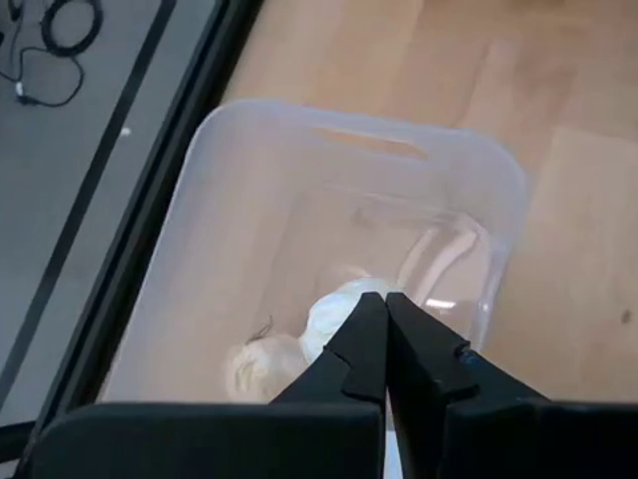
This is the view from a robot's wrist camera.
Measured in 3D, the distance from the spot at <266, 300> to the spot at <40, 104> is 185.5 centimeters.
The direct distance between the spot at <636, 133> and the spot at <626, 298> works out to 8.0 centimeters.
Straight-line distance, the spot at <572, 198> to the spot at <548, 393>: 9.3 centimeters.
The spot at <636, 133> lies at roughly 19.7 centimeters from the camera.
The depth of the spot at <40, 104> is 170.0 centimeters.
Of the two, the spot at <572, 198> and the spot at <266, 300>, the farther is the spot at <266, 300>.
